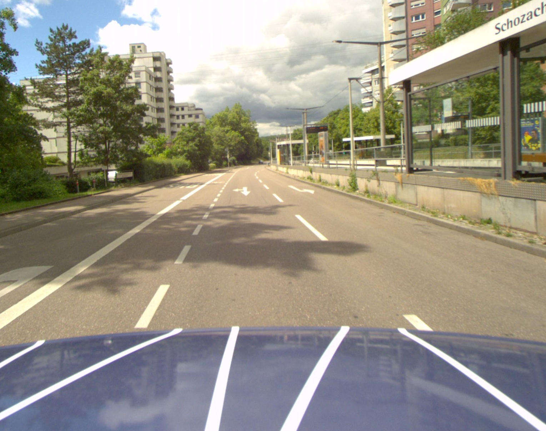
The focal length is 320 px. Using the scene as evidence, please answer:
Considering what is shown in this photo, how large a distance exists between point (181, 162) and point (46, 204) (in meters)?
28.0

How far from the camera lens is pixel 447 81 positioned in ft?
29.9

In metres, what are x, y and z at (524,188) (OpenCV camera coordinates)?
(4.68, -0.57, 6.72)

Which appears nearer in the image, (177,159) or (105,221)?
(105,221)

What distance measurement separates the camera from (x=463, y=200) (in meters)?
7.64

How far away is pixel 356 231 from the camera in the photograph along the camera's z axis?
25.5 feet

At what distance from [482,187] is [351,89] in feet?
27.8

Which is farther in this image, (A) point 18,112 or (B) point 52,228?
(A) point 18,112

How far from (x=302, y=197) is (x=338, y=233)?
22.4ft

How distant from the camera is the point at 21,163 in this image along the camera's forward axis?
969 inches

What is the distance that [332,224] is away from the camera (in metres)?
8.60

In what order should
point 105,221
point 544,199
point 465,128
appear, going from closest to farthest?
point 544,199 → point 465,128 → point 105,221

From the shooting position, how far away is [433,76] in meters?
8.19

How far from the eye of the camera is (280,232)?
7.79 m

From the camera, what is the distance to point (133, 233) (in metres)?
7.77

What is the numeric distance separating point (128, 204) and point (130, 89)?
38.2 feet

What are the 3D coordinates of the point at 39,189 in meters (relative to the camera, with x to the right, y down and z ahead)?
(-11.53, -1.24, 14.73)

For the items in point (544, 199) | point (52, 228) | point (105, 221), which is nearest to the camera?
point (544, 199)

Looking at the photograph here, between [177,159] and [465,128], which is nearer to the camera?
[465,128]

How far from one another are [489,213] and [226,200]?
9637 millimetres

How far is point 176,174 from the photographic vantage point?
35.8m

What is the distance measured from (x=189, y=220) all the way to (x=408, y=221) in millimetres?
5889

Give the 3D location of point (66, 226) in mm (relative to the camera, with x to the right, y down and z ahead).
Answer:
(-5932, 329, 8839)
